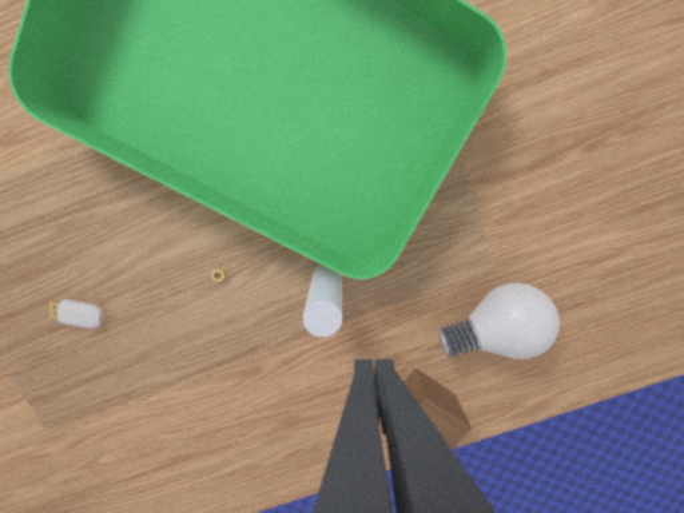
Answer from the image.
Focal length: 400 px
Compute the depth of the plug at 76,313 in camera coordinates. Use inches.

12.6in.

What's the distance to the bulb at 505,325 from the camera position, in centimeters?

28.4cm.

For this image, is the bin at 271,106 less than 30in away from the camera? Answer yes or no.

Yes.

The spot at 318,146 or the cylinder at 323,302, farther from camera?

The spot at 318,146.

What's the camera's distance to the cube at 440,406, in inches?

12.1in.

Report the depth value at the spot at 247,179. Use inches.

11.9in.

